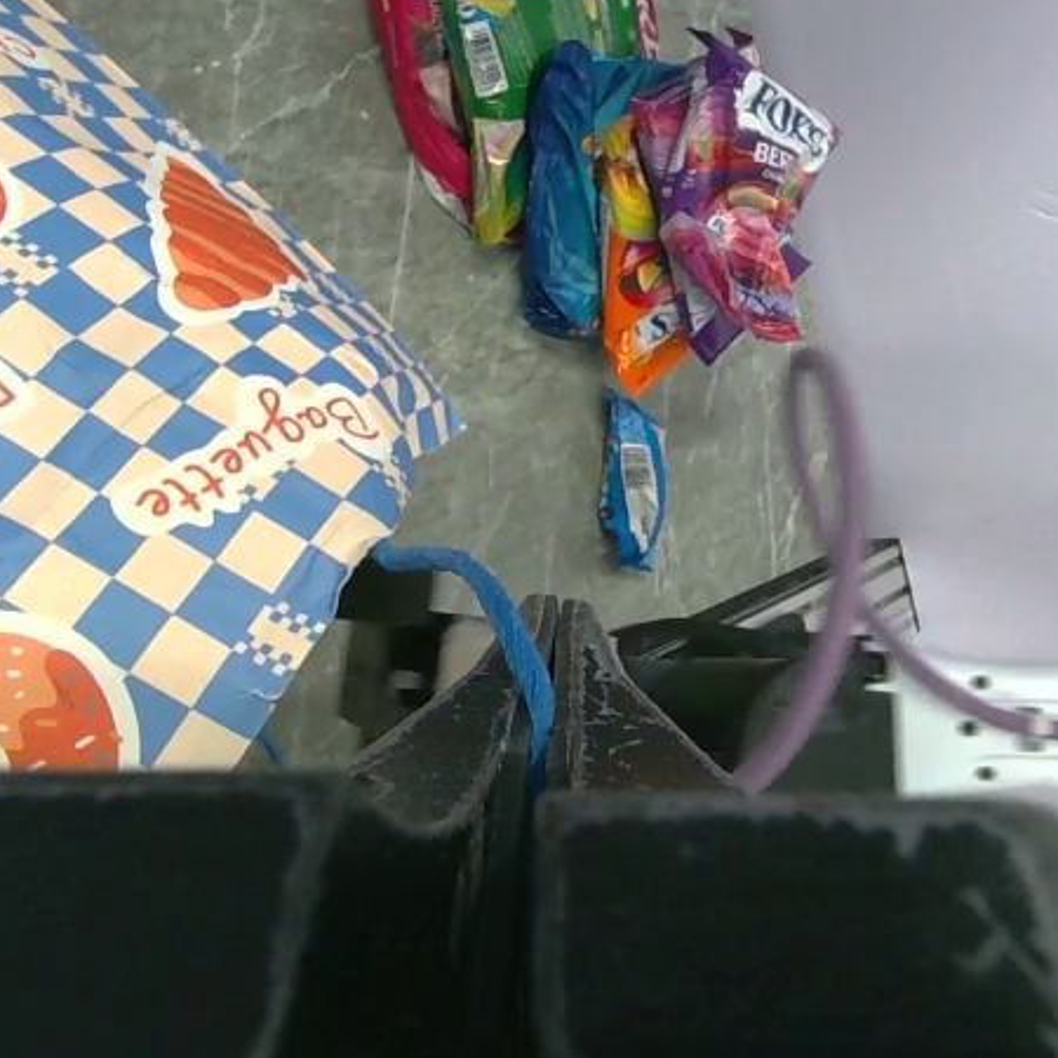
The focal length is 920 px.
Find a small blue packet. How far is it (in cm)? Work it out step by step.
Position in the image: (633, 478)
Opposite edges: (627, 567), (641, 407)
Span in pixels = sqrt((641 - 627)**2 + (567 - 407)**2) = 161 px
Physical span ~ 10.8 cm
Distance from the camera = focal length * physical span / span in pixels = 920 * 10.8 / 161 = 61.7 cm
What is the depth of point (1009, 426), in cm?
79.0
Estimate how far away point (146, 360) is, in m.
0.18
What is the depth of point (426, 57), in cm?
51.2
